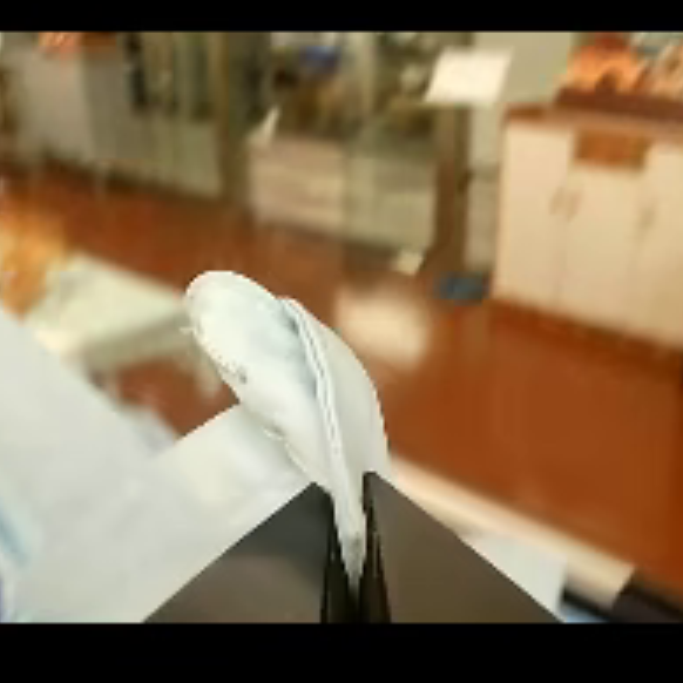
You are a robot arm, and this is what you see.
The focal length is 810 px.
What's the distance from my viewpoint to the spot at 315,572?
11.8 cm or so.
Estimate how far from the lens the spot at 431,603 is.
Maybe 10.6 cm.
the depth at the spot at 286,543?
12.3 cm or so.
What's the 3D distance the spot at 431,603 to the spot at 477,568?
Best guess: 1.6 cm.
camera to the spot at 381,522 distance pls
The spot at 381,522 sits about 13.6 cm away.
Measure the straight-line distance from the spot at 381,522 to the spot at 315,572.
Just about 2.2 cm.
